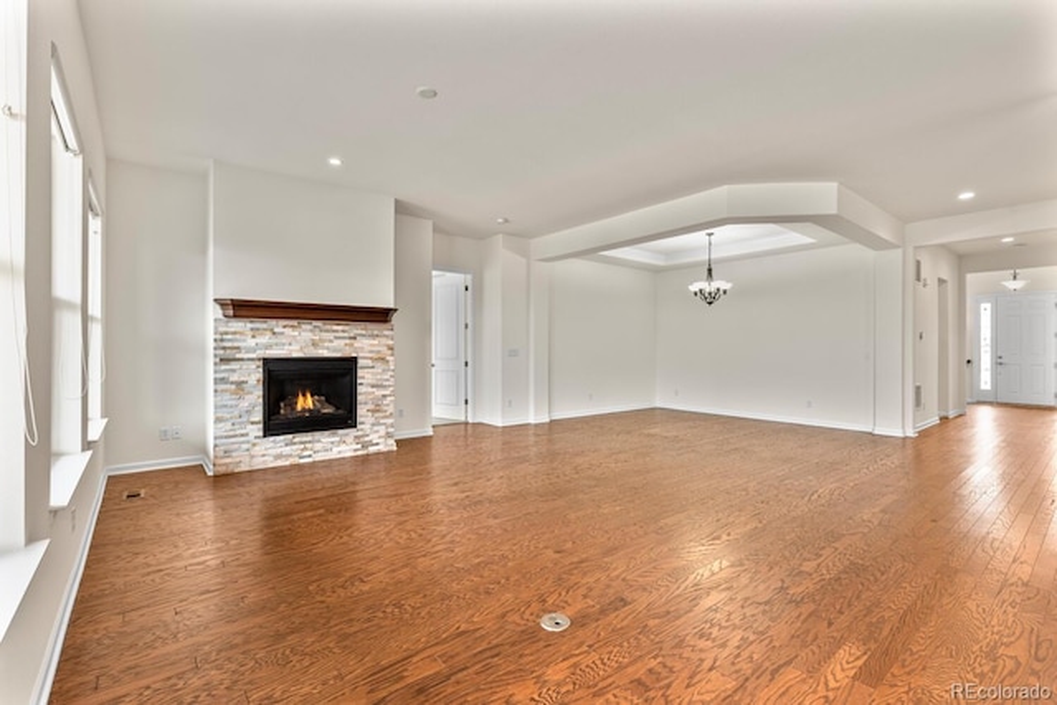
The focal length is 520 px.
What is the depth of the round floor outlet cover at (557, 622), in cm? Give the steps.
Edge pixels: (539, 622), (571, 622)
True size ~ 14.1 cm
Size in the image = 571 - 539 = 32 px
Depth = focal length * true size / size in the image = 520 * 14.1 / 32 = 229.1 cm
